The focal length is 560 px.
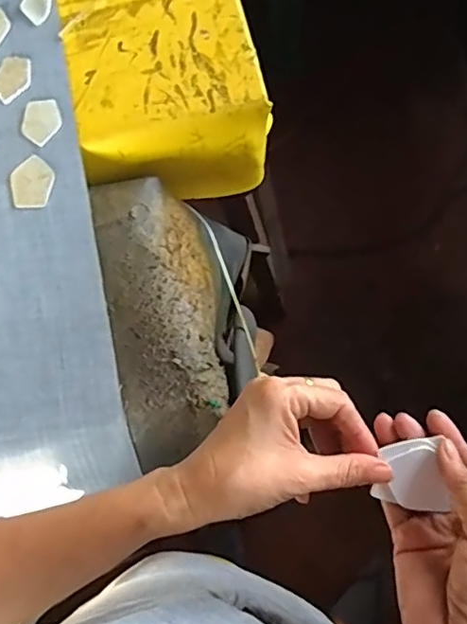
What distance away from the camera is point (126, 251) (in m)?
0.538

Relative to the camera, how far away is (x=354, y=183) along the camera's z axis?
1.339 meters

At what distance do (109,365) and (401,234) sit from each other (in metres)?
1.025

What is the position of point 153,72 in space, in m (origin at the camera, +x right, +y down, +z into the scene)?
(-0.082, -0.251, 0.593)

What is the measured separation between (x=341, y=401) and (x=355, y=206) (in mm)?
1080

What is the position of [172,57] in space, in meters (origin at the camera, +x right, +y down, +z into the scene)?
(-0.062, -0.269, 0.596)

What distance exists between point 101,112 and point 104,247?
15.1 cm

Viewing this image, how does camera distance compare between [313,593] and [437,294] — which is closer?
[313,593]

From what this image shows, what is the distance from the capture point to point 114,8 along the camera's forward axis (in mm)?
633

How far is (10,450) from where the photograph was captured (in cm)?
50.0

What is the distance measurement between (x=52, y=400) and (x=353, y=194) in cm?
101.9

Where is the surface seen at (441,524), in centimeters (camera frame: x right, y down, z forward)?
(13.0, 13.1, 33.7)

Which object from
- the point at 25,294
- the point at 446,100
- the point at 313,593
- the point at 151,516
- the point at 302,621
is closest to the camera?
the point at 151,516

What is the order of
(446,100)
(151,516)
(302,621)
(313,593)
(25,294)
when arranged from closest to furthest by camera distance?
(151,516) < (302,621) < (25,294) < (313,593) < (446,100)

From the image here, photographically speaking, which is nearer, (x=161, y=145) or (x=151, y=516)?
(x=151, y=516)

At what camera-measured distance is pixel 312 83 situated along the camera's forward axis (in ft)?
4.563

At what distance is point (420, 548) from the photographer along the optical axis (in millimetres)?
330

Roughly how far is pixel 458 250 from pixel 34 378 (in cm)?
112.2

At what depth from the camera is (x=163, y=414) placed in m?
0.499

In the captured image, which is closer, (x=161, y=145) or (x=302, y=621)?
(x=302, y=621)

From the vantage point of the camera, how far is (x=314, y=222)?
135.1cm

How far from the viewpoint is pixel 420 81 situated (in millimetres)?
1281

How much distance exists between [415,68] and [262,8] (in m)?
0.389
